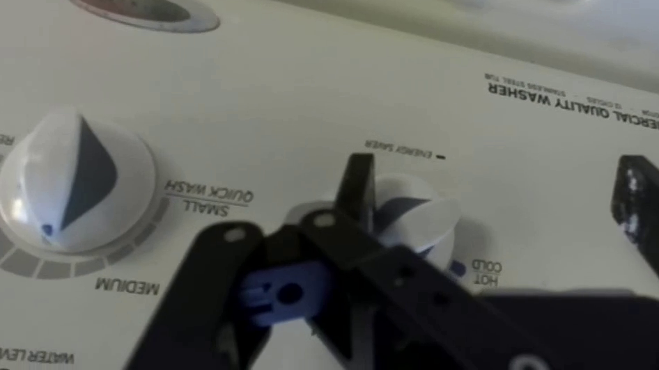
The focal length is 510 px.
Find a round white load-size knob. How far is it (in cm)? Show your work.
Position in the image: (76, 176)
Edge pixels: (27, 136), (124, 233)
Apparent size = sqrt((124 - 27)^2 + (233 - 136)^2) = 137 px
True size: about 3.7 cm
Depth = focal length * true size / apparent size = 510 * 3.7 / 137 = 13.8 cm
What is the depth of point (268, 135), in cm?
16.9
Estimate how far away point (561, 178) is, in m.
0.196
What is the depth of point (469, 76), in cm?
20.3
